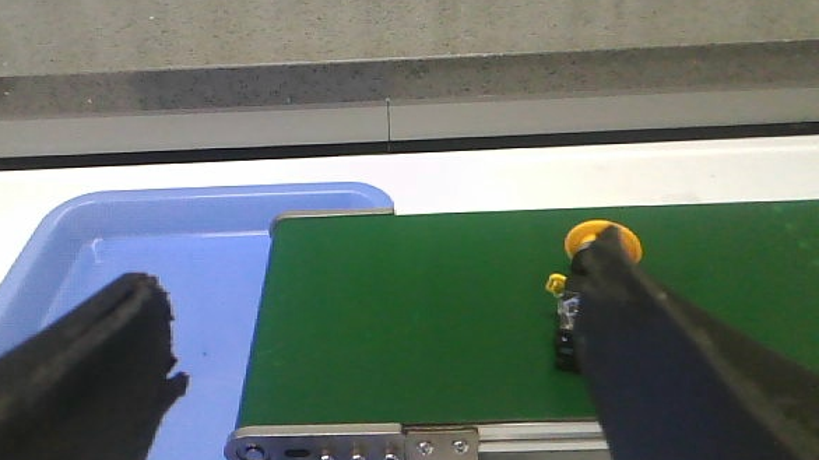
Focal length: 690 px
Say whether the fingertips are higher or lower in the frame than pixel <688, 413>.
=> Higher.
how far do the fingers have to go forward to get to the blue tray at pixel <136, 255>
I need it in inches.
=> 14.2 in.
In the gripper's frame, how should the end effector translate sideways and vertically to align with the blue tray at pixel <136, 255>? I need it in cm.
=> Left: 17.0 cm and down: 17.7 cm.
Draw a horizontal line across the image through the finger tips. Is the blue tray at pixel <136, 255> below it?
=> No.
